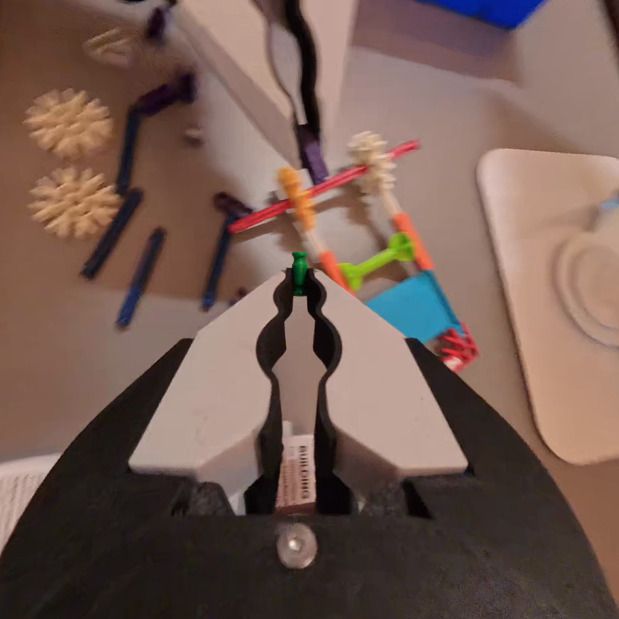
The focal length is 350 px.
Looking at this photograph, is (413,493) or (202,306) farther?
(202,306)

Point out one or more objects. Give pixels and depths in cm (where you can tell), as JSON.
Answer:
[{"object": "short green rod", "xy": [299, 270], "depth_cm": 13.2}, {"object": "red rod", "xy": [317, 189]}]

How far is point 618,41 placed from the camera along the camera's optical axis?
353 millimetres

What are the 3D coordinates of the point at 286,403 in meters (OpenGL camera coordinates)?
(-0.013, -0.052, -0.190)

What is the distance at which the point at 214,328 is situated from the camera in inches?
3.82

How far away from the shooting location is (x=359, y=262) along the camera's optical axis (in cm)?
22.0

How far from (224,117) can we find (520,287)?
0.749ft

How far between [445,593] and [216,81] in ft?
0.85

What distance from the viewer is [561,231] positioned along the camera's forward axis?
0.881 ft

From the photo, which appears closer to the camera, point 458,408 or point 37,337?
point 458,408

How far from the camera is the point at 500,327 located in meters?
0.24

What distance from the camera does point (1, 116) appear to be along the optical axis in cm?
17.7

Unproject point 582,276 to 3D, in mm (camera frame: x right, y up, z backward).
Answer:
(196, 23, -255)

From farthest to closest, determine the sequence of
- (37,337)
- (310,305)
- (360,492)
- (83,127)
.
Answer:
(83,127)
(37,337)
(310,305)
(360,492)

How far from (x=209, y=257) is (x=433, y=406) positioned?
5.99 inches

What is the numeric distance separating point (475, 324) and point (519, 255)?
66mm

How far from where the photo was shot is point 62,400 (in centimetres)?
16.0

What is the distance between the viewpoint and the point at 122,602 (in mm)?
44
